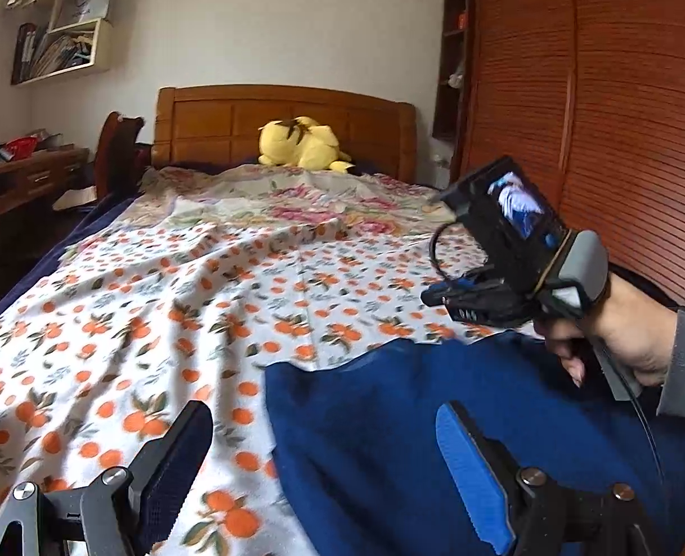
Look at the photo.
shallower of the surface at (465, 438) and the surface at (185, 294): surface at (465, 438)
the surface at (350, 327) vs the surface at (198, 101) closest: surface at (350, 327)
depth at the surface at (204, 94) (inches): 56
